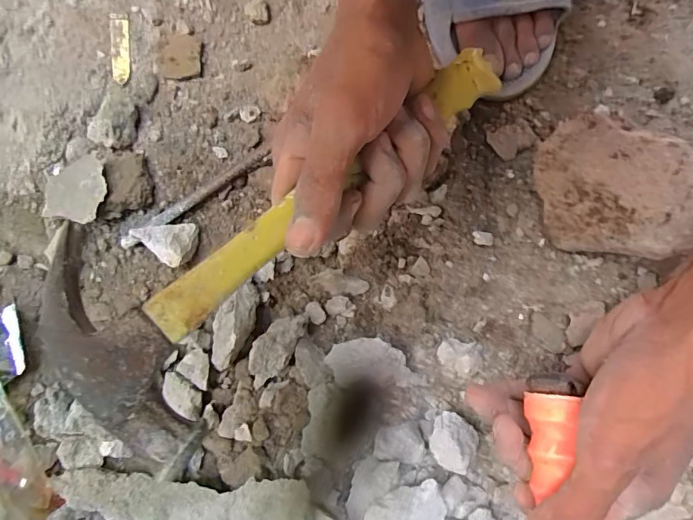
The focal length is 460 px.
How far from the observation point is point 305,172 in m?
0.21

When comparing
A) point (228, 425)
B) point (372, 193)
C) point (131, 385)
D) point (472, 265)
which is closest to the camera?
point (131, 385)

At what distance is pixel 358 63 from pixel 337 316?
7.34 inches

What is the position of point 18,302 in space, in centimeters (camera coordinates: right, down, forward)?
(-24.7, 3.2, 33.5)

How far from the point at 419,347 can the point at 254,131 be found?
0.21 meters

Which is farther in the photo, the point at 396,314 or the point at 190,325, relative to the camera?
the point at 396,314

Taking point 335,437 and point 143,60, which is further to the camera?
point 143,60

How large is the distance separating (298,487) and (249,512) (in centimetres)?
3.5

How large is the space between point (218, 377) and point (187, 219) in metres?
0.12

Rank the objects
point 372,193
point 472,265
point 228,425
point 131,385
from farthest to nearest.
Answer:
point 472,265, point 228,425, point 372,193, point 131,385

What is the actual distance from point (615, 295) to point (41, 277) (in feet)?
1.43

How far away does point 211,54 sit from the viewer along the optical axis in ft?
1.25

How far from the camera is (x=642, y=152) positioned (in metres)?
0.34

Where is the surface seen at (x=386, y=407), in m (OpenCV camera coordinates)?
(0.028, 0.108, 0.344)

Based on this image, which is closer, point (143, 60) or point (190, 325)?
point (190, 325)

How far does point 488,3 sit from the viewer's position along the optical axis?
0.37 meters

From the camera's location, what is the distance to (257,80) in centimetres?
38.4

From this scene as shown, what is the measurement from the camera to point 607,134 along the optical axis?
1.116ft

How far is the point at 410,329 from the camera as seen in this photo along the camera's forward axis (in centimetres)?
33.8

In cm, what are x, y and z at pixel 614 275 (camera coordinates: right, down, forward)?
(20.2, 1.2, 36.1)

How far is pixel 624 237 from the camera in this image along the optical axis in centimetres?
32.6

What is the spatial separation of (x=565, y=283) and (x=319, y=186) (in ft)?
0.74

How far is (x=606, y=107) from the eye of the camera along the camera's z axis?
389mm
